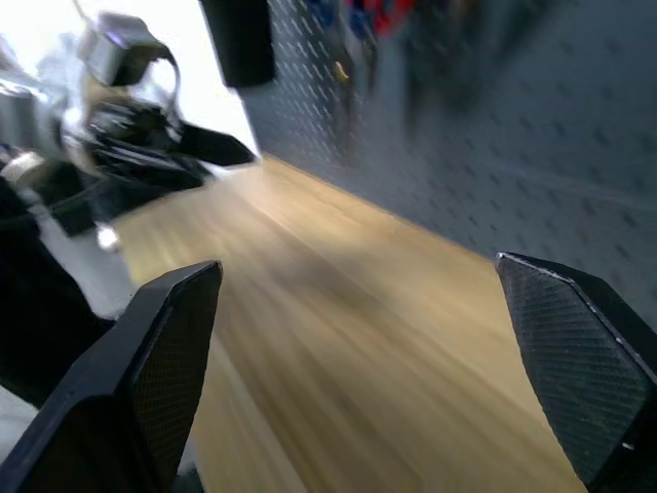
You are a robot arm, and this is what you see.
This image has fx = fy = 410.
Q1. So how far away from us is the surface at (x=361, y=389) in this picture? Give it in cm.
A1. 29 centimetres

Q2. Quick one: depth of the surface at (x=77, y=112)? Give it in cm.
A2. 30 centimetres

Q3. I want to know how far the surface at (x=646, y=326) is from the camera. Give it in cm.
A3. 7 centimetres

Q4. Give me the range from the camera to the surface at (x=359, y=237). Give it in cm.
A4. 46 centimetres

